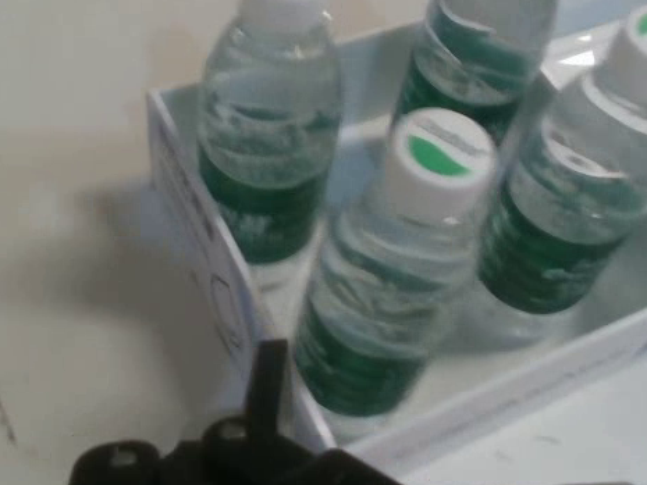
Farther one, the spot at pixel column 347, row 391 or the spot at pixel column 624, row 78? Reply in plain English. Answer: Of the spot at pixel column 347, row 391 and the spot at pixel column 624, row 78, the camera is farther from the spot at pixel column 347, row 391.
Let me know the depth of the spot at pixel column 398, row 444. Reply in plain English. Answer: The depth of the spot at pixel column 398, row 444 is 33.9 centimetres.
Report the depth value at the spot at pixel column 408, row 373. Reply in plain English. Answer: The camera is separated from the spot at pixel column 408, row 373 by 33.5 centimetres.
Say the depth of the spot at pixel column 580, row 327. Reply in plain English. Answer: The distance from the camera to the spot at pixel column 580, row 327 comes out to 44.9 centimetres.
Give me the direct distance from the spot at pixel column 580, row 327 to the spot at pixel column 182, row 395. Reply in plain English. Answer: The estimated distance from the spot at pixel column 182, row 395 to the spot at pixel column 580, row 327 is 20.9 centimetres.
At what distance from the camera does the spot at pixel column 277, row 107 appear? Reply in plain English. Answer: Relative to the camera, the spot at pixel column 277, row 107 sits at a depth of 31.9 centimetres.
